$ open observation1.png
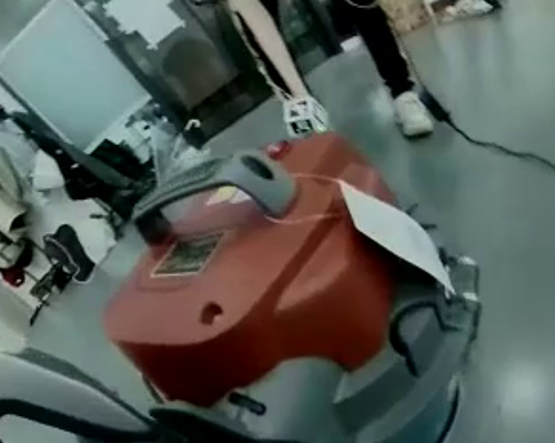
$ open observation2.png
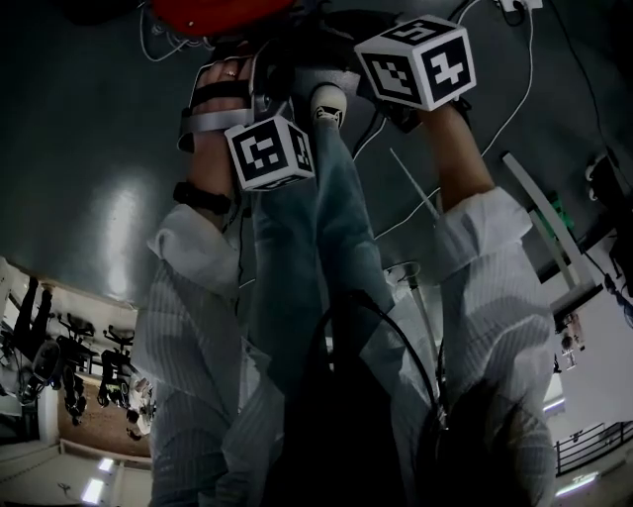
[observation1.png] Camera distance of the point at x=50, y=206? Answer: 184 centimetres
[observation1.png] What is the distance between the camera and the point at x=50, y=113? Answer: 215 centimetres
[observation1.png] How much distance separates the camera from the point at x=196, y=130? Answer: 246 centimetres
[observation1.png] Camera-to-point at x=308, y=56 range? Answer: 271 centimetres
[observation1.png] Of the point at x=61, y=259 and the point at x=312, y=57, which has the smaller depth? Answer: the point at x=61, y=259
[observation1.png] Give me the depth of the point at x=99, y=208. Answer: 215 centimetres
